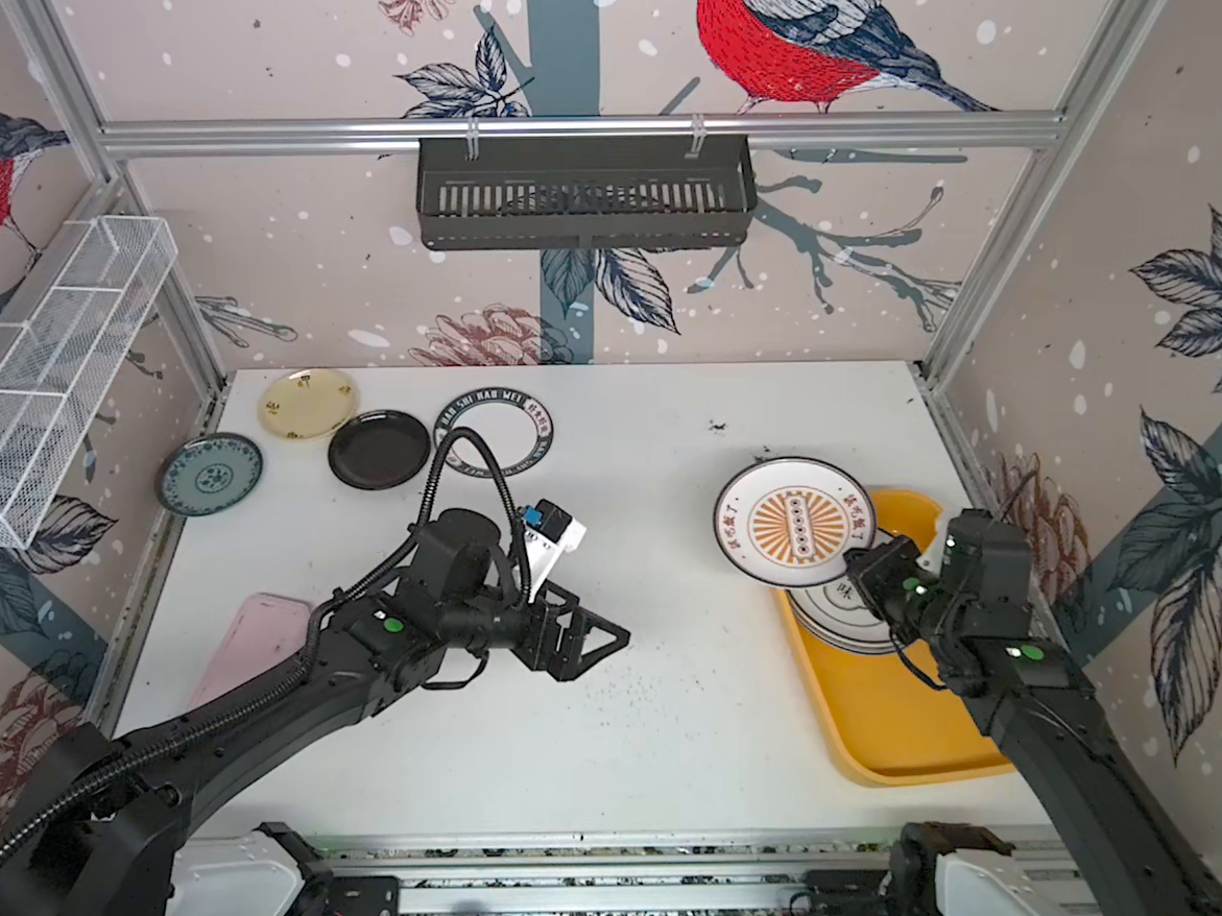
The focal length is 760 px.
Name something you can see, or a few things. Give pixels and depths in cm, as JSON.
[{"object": "black small plate", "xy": [382, 449], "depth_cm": 110.1}, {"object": "yellow small plate", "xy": [322, 402], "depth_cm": 118.5}, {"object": "far green lettered rim plate", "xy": [537, 414], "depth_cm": 115.9}, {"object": "black hanging wire basket", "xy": [697, 191], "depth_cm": 95.0}]
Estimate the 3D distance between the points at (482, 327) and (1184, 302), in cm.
86.6
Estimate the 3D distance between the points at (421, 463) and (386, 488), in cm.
6.0
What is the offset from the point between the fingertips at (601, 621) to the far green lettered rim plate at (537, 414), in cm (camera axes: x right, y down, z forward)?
-6.4, -22.1, 38.9
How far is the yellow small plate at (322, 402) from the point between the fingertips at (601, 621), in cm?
62.5
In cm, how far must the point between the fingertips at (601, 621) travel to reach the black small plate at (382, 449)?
47.2
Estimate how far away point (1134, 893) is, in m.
0.439
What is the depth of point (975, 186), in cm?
102.5
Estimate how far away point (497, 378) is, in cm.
124.2
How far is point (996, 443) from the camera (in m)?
1.115
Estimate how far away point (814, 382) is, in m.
1.222
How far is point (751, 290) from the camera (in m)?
1.164
